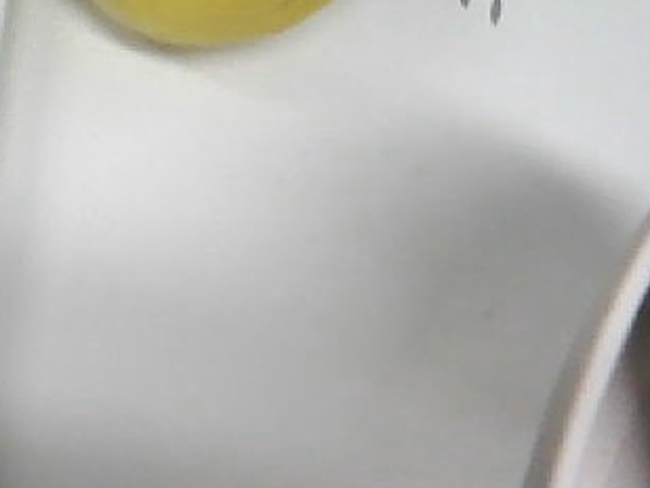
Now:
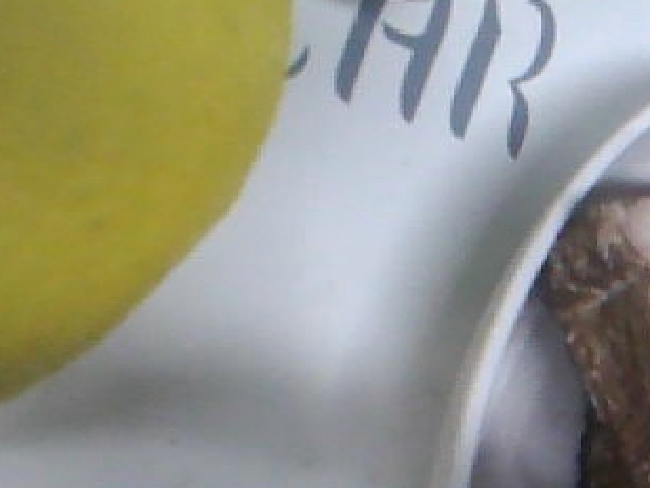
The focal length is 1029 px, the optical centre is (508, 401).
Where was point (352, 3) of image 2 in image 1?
out of view
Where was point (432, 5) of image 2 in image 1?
out of view
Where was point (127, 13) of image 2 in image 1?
out of view
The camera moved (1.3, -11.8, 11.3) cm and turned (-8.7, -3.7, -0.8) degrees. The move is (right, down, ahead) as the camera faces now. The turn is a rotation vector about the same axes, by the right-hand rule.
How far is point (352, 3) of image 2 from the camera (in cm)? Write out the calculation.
Match in image 1: out of view, so can't triangulate
Estimated depth ≈ 16.8 cm
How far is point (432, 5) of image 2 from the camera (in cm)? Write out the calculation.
Match in image 1: out of view, so can't triangulate
Estimated depth ≈ 17.9 cm
